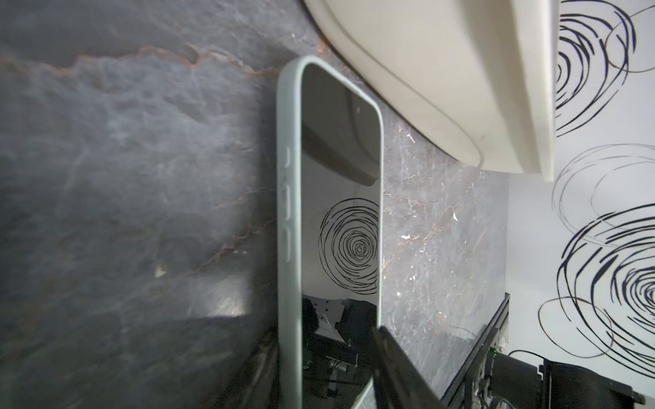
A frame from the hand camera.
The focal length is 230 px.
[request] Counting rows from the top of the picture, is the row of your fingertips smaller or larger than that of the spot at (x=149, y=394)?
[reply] smaller
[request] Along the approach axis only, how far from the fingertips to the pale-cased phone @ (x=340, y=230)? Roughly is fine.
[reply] 3 cm
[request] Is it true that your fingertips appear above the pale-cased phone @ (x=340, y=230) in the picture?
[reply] no
